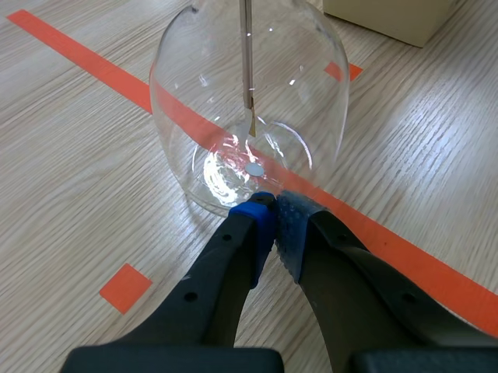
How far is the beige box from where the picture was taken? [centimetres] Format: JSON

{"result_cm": 23.6}

